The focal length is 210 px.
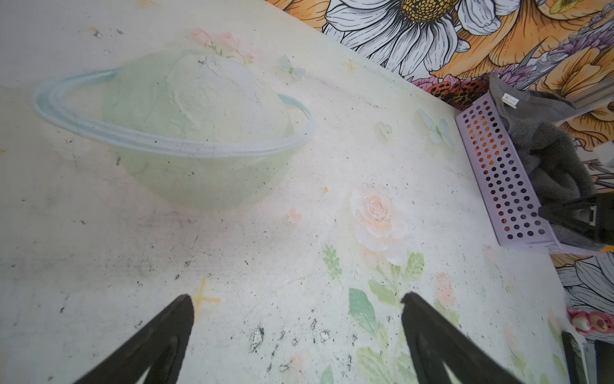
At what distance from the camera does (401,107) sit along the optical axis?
45.2cm

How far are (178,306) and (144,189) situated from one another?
144 millimetres

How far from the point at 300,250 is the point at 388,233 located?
0.143m

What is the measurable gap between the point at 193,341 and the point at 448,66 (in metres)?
0.659

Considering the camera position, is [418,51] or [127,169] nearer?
[127,169]

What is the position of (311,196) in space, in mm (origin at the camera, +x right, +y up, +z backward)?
(15, -13, -268)

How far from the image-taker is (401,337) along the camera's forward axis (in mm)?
255

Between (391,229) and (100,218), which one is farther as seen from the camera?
(391,229)

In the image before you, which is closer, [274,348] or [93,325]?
[93,325]

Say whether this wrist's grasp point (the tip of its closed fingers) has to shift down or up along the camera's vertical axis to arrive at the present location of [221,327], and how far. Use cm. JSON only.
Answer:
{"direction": "down", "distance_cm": 6.0}

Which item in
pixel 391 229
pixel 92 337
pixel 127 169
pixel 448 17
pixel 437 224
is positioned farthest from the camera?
pixel 448 17

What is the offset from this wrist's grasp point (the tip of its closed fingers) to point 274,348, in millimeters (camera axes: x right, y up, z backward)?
(-22, -85, -98)

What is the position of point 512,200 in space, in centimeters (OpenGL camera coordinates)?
(41.9, -2.9, -42.3)

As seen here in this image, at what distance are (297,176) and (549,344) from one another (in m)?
0.551

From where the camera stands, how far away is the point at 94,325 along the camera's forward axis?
148 millimetres

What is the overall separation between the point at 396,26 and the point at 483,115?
11.09 inches

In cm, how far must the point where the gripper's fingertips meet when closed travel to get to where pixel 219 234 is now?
13.4

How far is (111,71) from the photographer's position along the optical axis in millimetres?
212

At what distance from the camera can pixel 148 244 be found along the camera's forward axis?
177mm

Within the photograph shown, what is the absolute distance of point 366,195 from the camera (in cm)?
31.2

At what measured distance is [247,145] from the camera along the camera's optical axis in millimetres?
252

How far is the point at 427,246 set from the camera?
334 mm

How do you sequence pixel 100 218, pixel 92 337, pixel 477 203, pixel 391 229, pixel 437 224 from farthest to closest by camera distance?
pixel 477 203 > pixel 437 224 > pixel 391 229 > pixel 100 218 > pixel 92 337

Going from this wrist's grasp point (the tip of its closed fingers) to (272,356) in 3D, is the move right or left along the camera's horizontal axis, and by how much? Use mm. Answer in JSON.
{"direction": "left", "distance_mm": 23}

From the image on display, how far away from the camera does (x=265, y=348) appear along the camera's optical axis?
18.9 cm

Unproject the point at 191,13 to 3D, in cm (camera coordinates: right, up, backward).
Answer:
(-14.3, 21.1, -28.4)

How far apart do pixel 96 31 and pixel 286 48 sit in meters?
0.234
